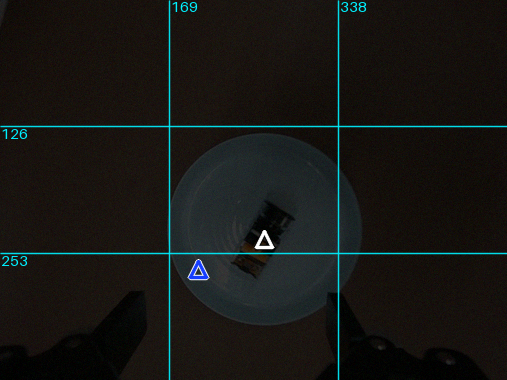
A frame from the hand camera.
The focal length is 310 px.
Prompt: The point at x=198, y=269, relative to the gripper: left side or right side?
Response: Left.

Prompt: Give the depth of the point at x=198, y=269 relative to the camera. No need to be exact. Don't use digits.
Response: Thirty-one centimetres.

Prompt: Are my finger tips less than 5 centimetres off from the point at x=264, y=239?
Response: No.

